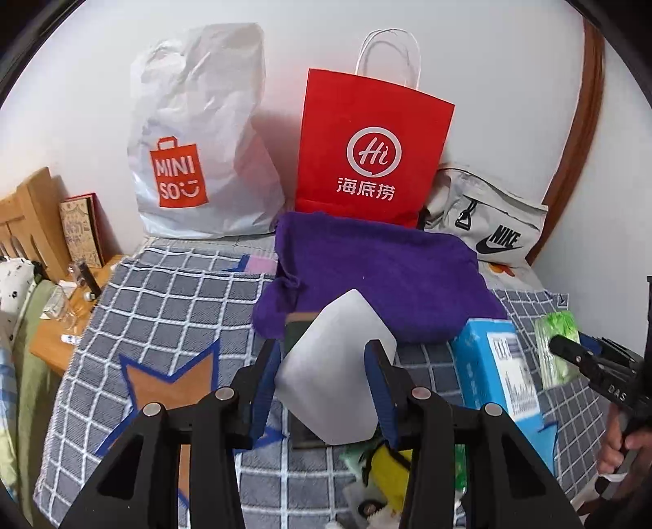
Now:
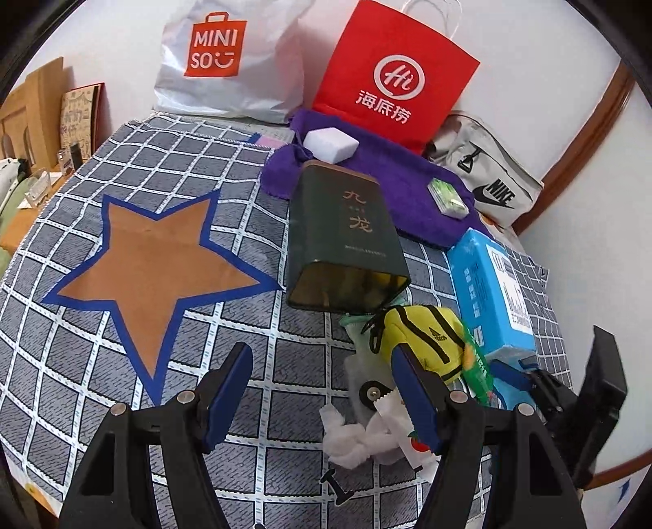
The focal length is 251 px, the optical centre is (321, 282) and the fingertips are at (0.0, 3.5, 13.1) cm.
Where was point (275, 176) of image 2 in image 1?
[265, 322]
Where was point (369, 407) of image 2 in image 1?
[366, 519]
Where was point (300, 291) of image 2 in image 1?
[303, 436]
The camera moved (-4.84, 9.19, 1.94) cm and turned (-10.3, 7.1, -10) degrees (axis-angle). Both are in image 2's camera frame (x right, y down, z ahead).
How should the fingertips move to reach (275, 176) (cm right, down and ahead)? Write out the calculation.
Same point in image 1: (265, 322)
Lens distortion: too large to triangulate
Estimated depth ≈ 23.3 cm
Right of the camera ≈ -4.6 cm
Down from the camera ≈ -10.6 cm
From the fingertips = (right, down, depth) - fingertips = (-4.6, -10.6, 23.3) - (0.0, 3.5, 13.1) = (-4.6, -14.1, 10.2) cm
Would the fingertips close on that exact spot? no
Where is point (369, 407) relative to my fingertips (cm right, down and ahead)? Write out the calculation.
Same point in image 1: (366, 519)
Lens distortion: significant, but it mostly cancels in the depth
Without the rotation = (366, 519) rotated by (10.3, -7.1, 10) degrees = (298, 446)
Parallax in x = 298 - 369 = -71 px
Pixels from centre = 298 - 321 = -23 px
Depth = (focal length × move right - pixels from centre × move ahead) / parallax = (251 × (-4.84) - (-23) × 1.94) / (-71) = (-1214.84 - (-44.62)) / (-71) = -1170.22 / (-71) = 16.5 cm
Right of the camera ≈ 3.5 cm
Down from the camera ≈ 9.1 cm
From the fingertips = (right, down, depth) - fingertips = (3.5, 9.1, 16.5) - (0.0, 3.5, 13.1) = (3.5, 5.6, 3.4) cm
Would the fingertips close on that exact spot? no
